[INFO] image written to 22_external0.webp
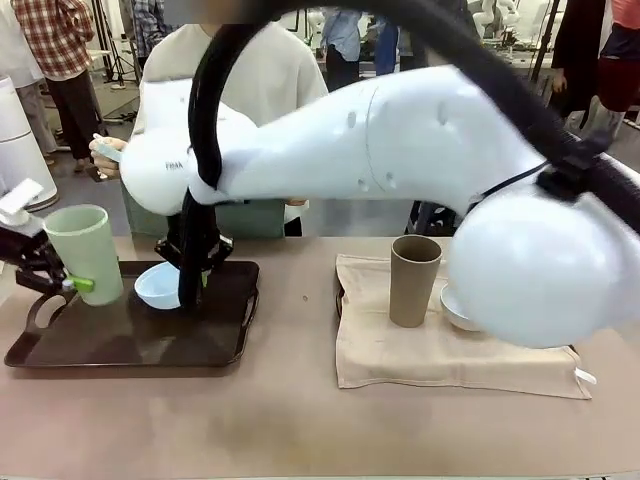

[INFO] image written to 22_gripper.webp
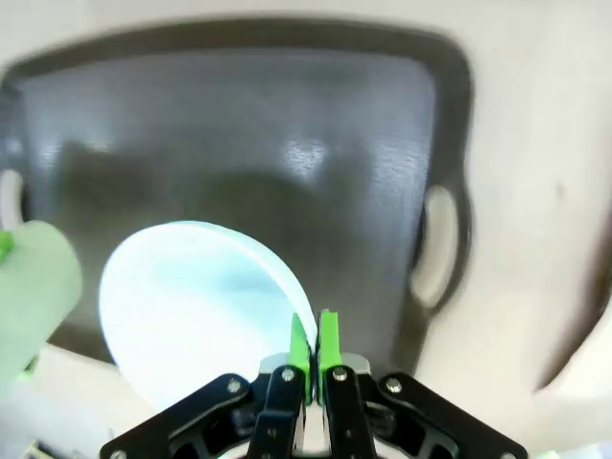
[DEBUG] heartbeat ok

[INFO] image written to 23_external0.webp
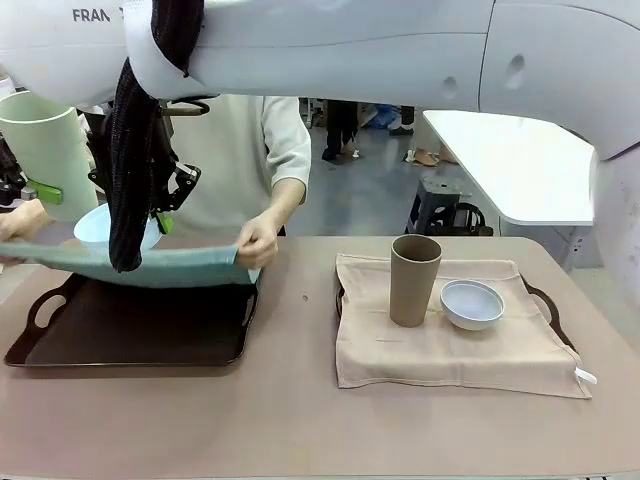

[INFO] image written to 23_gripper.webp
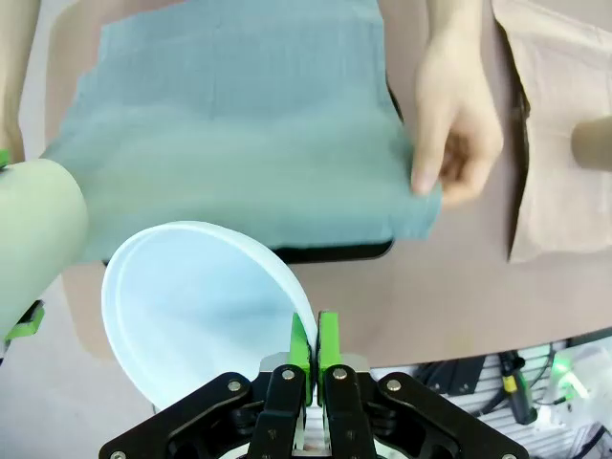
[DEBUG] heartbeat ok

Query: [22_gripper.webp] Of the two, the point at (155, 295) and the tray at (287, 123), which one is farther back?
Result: tray at (287, 123)
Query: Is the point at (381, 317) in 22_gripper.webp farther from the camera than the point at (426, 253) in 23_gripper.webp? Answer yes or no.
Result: No
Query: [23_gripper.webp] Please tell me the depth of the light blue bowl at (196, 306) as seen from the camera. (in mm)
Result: 163
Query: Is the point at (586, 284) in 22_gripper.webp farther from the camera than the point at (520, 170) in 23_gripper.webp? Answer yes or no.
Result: No
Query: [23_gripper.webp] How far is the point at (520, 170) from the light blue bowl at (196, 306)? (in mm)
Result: 419
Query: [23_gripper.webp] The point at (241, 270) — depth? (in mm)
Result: 150
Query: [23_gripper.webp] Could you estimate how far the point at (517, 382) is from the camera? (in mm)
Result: 552
